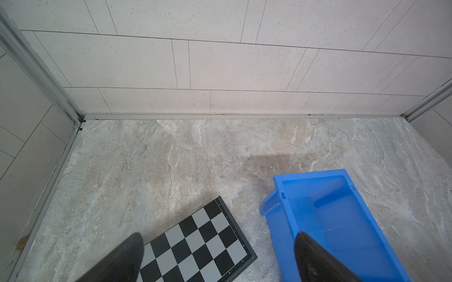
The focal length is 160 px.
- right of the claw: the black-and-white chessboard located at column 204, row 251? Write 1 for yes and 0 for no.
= 0
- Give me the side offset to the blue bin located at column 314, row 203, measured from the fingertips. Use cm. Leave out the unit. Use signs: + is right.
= 22.0
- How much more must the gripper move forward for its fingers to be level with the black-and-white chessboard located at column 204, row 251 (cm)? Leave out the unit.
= 10.1
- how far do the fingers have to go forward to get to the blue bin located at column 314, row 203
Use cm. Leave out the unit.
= 21.2
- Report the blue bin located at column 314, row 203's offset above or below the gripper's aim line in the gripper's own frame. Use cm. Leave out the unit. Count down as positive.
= 19.7
